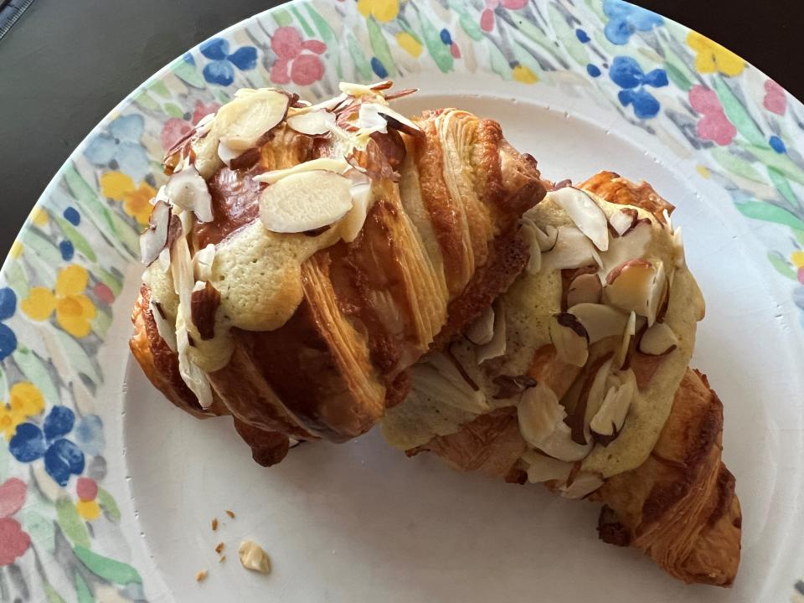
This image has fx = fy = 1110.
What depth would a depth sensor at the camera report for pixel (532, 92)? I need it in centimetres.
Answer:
The estimated depth of pixel (532, 92) from the camera is 44.1 cm.
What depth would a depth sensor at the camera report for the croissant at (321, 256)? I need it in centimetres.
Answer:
The estimated depth of the croissant at (321, 256) from the camera is 30.4 cm.
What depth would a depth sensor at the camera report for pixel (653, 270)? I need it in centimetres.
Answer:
The estimated depth of pixel (653, 270) from the camera is 35.1 cm.
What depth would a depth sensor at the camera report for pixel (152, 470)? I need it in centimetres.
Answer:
The estimated depth of pixel (152, 470) from the camera is 40.0 cm.
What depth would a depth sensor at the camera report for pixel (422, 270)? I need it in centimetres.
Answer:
The estimated depth of pixel (422, 270) from the camera is 31.6 cm.
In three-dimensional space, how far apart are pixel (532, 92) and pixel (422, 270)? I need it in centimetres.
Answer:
The direct distance between pixel (532, 92) and pixel (422, 270) works out to 15.2 cm.
